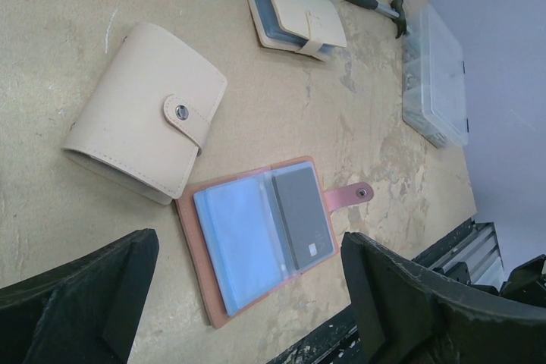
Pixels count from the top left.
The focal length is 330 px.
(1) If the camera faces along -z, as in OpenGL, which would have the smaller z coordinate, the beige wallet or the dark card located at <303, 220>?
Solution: The dark card.
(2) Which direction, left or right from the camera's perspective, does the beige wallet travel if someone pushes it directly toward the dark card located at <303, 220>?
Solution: Right.
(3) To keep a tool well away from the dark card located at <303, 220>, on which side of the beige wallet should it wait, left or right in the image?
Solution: Left.
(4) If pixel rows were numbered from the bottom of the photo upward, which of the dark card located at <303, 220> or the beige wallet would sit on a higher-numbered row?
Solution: The beige wallet.
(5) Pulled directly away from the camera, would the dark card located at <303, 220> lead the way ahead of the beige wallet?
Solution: Yes.
